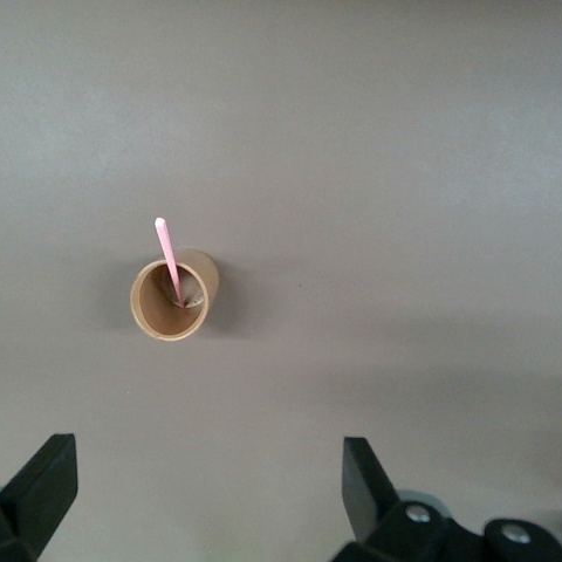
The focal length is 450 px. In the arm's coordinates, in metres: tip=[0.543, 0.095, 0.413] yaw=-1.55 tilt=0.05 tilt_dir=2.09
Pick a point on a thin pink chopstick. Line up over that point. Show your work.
Thin pink chopstick: pixel (162, 227)
Spot straight below the gripper: (247, 283)
Error right in the image ≈ -0.062 m
Error up in the image ≈ 0.075 m
Image right, in the arm's axes = (cos(yaw), sin(yaw)) = (cos(-1.55), sin(-1.55)) = (0.021, -1.000)
Image up, in the arm's axes = (-sin(yaw), cos(yaw)) = (1.000, 0.021)
Move = error right * image right + error up * image up = -0.062 * (0.021, -1.000) + 0.075 * (1.000, 0.021) = (0.074, 0.064) m
New position = tip + move = (0.543, 0.095) + (0.074, 0.064) = (0.617, 0.159) m
Distance to move = sqrt(0.074^2 + 0.064^2) = 0.098 m
Lined up before the move (within 0.02 m)? 0.098 >= 0.02, so no
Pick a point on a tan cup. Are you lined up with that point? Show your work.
Tan cup: pixel (162, 319)
Spot straight below the gripper: (247, 283)
Error right in the image ≈ -0.093 m
Error up in the image ≈ -0.028 m
Image right, in the arm's axes = (cos(yaw), sin(yaw)) = (cos(-1.55), sin(-1.55)) = (0.021, -1.000)
Image up, in the arm's axes = (-sin(yaw), cos(yaw)) = (1.000, 0.021)
Move = error right * image right + error up * image up = -0.093 * (0.021, -1.000) + (-0.028) * (1.000, 0.021) = (-0.030, 0.092) m
New position = tip + move = (0.543, 0.095) + (-0.030, 0.092) = (0.513, 0.187) m
Distance to move = sqrt((-0.030)^2 + 0.092^2) = 0.097 m
Lined up (within 0.02 m)? 0.097 >= 0.02, so no
